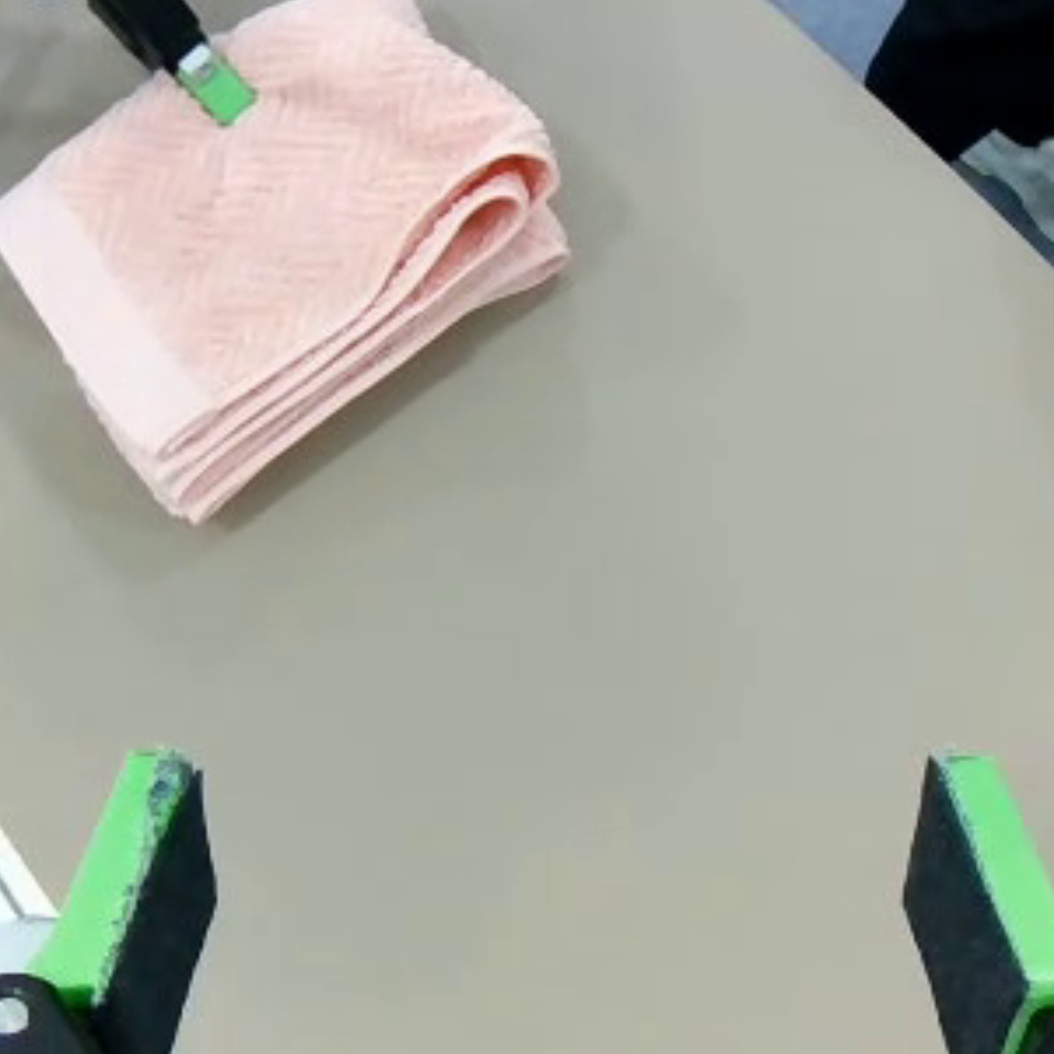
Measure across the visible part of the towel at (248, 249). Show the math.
Actual size: about 24.2 cm
Endpoints: (74, 371), (491, 81)
Apparent size = sqrt((491 - 74)^2 + (371 - 81)^2) = 508 px
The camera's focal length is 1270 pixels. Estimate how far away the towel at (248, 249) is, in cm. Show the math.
Depth = focal length * actual size / apparent size = 1270 * 24.2 / 508 = 60.5 cm
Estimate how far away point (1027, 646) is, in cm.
57.2
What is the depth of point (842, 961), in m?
0.528
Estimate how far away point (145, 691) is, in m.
0.584
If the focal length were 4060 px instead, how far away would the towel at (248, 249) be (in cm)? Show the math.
Depth = focal length * actual size / apparent size = 4060 * 24.2 / 508 = 193.4 cm
